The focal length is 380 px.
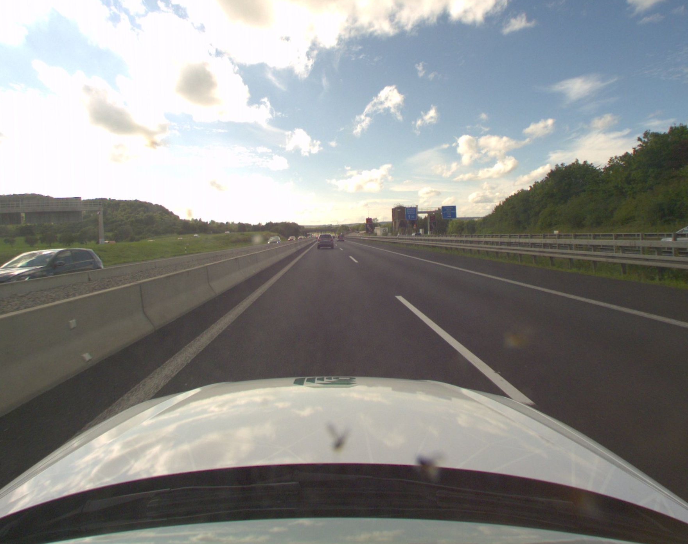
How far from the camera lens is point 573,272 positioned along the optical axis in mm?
14177

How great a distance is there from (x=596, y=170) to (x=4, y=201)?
311ft

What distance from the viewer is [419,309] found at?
25.9ft

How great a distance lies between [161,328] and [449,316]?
5036 millimetres

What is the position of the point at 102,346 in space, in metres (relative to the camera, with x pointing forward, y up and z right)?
(4.77, -0.94, -3.10)

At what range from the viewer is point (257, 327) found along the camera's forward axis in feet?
21.3

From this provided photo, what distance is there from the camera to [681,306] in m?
7.90

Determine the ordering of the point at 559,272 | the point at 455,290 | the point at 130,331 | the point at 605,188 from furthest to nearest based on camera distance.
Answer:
the point at 605,188
the point at 559,272
the point at 455,290
the point at 130,331

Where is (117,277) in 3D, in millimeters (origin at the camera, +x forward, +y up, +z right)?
(8920, -139, -5520)

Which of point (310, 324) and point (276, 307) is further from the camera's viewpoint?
point (276, 307)

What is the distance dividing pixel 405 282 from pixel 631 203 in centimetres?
4832

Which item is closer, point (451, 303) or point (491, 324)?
point (491, 324)

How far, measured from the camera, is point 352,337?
585 centimetres

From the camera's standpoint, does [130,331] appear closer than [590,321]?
Yes

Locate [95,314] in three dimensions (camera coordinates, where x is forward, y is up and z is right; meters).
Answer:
(4.77, -0.55, -3.22)

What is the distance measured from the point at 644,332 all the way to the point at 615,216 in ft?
180

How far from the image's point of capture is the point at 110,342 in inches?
187

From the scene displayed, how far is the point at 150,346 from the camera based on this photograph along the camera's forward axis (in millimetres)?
5331

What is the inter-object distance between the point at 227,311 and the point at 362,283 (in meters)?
5.25

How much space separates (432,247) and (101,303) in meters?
32.3

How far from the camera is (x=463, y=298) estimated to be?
29.7ft

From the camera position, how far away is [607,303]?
8.25 metres

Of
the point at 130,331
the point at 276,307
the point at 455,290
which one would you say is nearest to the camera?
the point at 130,331
